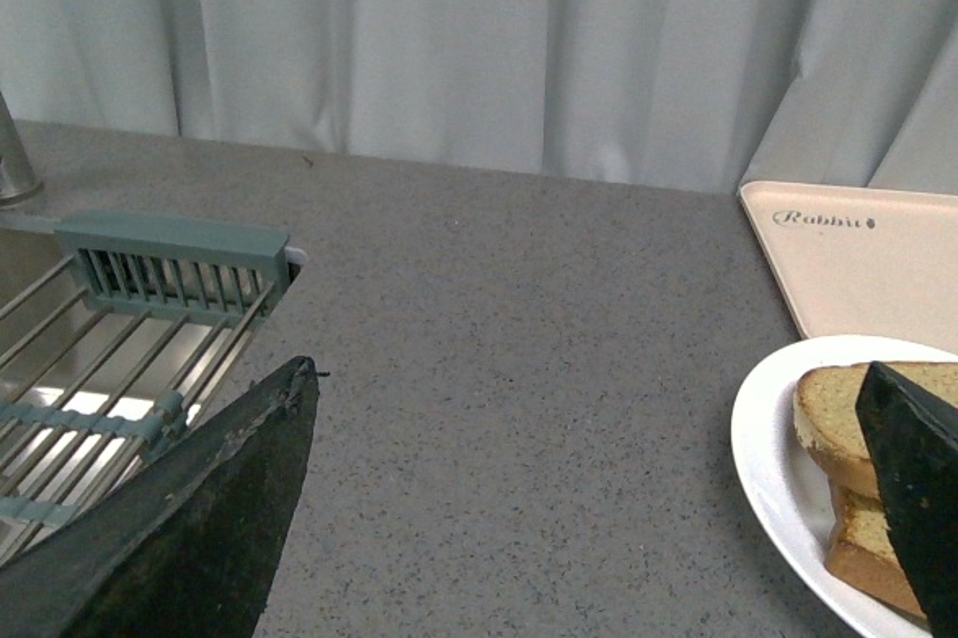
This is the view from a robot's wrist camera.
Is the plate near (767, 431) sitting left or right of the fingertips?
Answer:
right
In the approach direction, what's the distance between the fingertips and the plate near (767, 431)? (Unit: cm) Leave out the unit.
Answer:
19.3
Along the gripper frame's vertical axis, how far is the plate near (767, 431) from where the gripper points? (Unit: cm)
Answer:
down: 19.9
